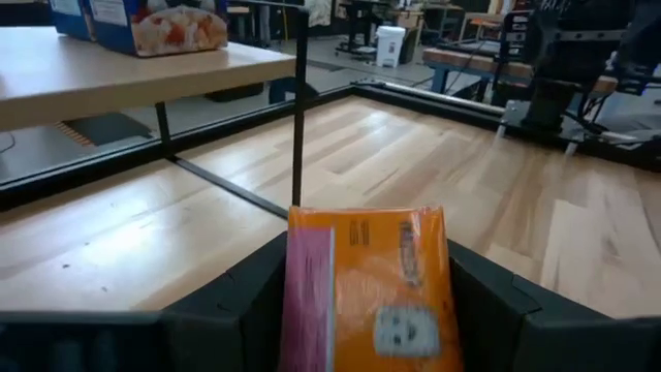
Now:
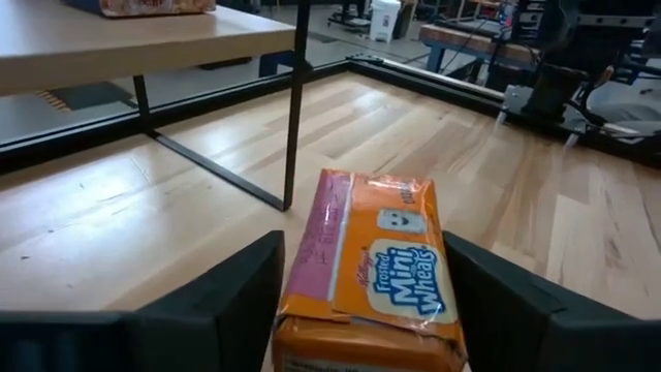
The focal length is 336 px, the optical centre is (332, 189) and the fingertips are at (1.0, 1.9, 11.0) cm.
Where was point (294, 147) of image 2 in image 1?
[300, 164]
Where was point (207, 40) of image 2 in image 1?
[219, 71]
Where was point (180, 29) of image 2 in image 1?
[198, 63]
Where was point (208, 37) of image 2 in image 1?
[220, 69]
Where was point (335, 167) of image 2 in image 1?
[339, 182]
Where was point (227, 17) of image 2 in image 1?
[238, 51]
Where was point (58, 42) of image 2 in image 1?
[96, 79]
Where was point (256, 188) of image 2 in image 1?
[267, 202]
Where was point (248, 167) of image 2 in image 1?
[260, 185]
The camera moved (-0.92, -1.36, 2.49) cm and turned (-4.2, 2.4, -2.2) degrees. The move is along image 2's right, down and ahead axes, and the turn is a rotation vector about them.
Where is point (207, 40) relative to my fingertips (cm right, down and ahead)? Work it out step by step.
Same point in image 1: (219, 71)
Lens distortion: small
Without the rotation = (219, 71) rotated by (4.2, -2.4, 2.2) degrees = (205, 36)
Disparity in y = 36 - 40 = -4 px, too small to triangulate
Estimated depth ~ 15.6 cm
Right of the camera = (x - centre x) * depth / focal length = (207 - 332) * 15.6 / 336 = -5.8 cm
Down from the camera = (y - centre y) * depth / focal length = (40 - 189) * 15.6 / 336 = -6.9 cm
Offset = (right, down, depth) - fingertips = (-5.8, -6.9, 15.6) - (1.0, 1.9, 11.0) = (-6.8, -8.8, 4.6) cm
Would the fingertips close on that exact spot? no
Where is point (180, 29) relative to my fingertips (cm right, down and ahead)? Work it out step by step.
Same point in image 1: (198, 63)
Lens distortion: small
Without the rotation = (198, 63) rotated by (4.2, -2.4, 2.2) degrees = (182, 26)
Disparity in y = 26 - 29 = -3 px, too small to triangulate
Estimated depth ~ 16.2 cm
Right of the camera = (x - centre x) * depth / focal length = (180 - 332) * 16.2 / 336 = -7.3 cm
Down from the camera = (y - centre y) * depth / focal length = (29 - 189) * 16.2 / 336 = -7.7 cm
Offset = (right, down, depth) - fingertips = (-7.3, -7.7, 16.2) - (1.0, 1.9, 11.0) = (-8.3, -9.6, 5.2) cm
Would the fingertips close on that exact spot? no
